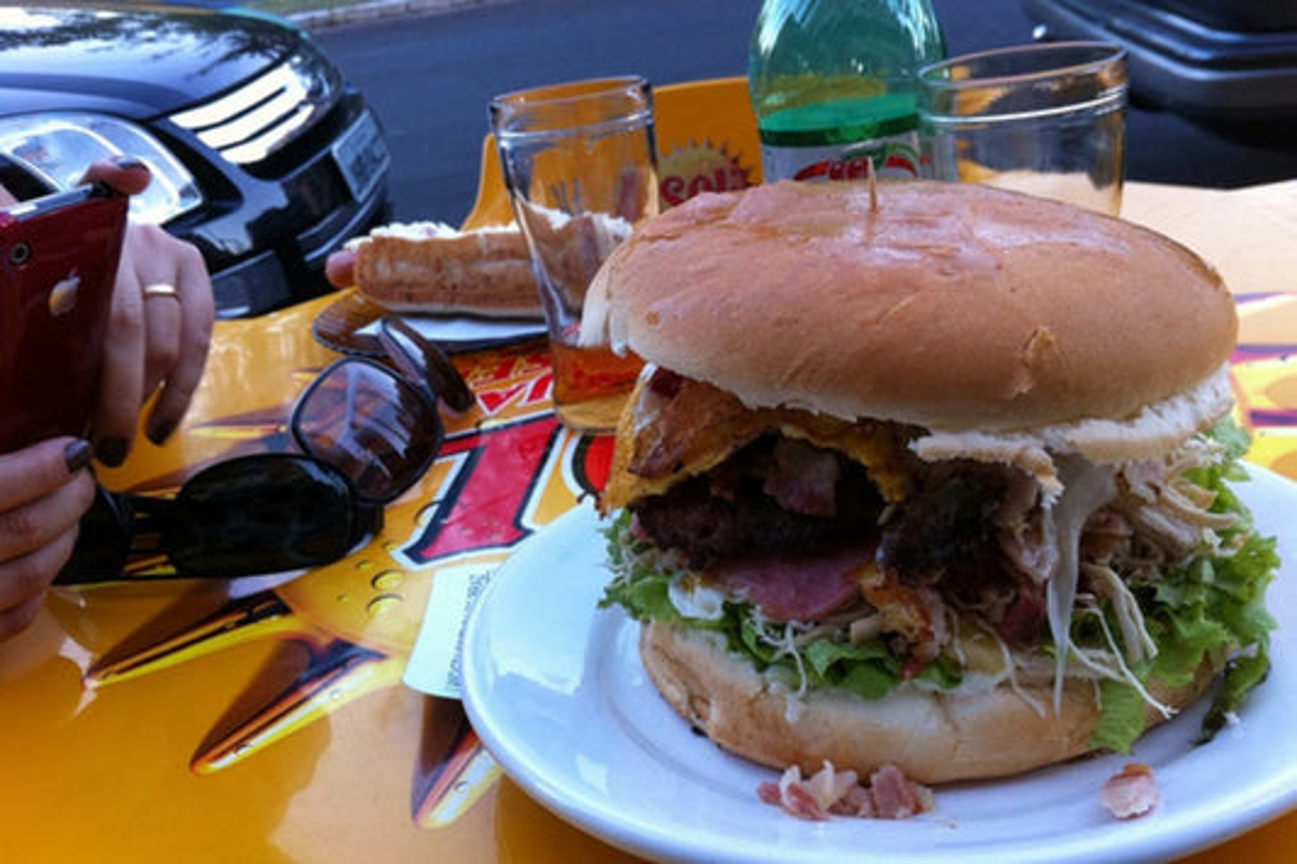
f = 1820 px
Operator: How far off is the sunglasses lens at (261, 517) from whoever took this picture?
a: 51.8 cm
b: 79.8 cm
c: 33.6 cm
Robot: a
Operator: How far off is the sesame-free bun at (918, 307) from whoever took this picture?
a: 66.7 cm
b: 13.6 cm
c: 39.2 cm
d: 23.1 cm
Robot: c
Operator: does the drinking glass at (580, 217) exceed 100 cm in distance from the camera
a: Yes
b: No
Robot: b
Operator: Which is the more faraway one, the large hamburger at (928, 475) or the black sunglasses at (290, 487)?
a: the large hamburger
b: the black sunglasses
Robot: b
Operator: Length of the straight line joining the burger bottom bun at (869, 721) and the sunglasses lens at (261, 517)?
a: 20.1 cm
b: 34.8 cm
c: 104.1 cm
d: 60.2 cm
Robot: a
